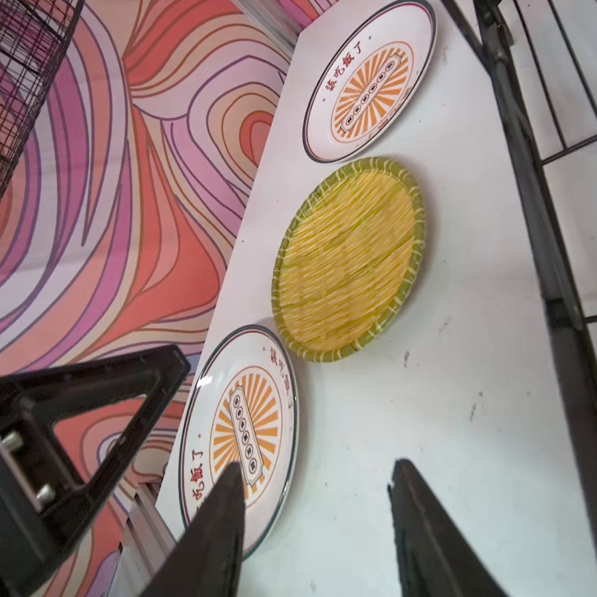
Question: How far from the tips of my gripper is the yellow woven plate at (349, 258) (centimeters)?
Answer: 24 cm

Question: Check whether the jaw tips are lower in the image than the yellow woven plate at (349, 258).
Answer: yes

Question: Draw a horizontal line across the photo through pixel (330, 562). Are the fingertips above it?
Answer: yes

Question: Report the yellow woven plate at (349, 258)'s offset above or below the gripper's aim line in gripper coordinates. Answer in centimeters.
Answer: down 5 cm

